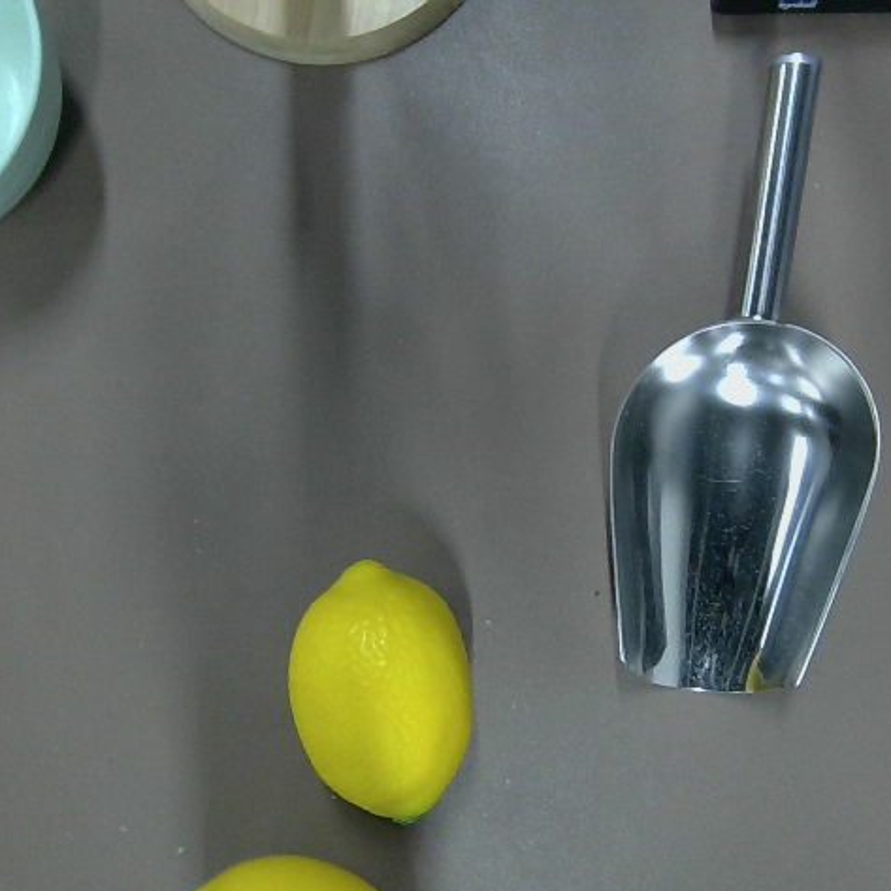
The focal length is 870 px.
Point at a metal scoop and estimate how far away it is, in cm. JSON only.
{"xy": [746, 432], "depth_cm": 32.0}
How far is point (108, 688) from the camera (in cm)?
35.1
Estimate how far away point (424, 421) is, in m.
0.35
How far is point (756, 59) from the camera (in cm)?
36.0
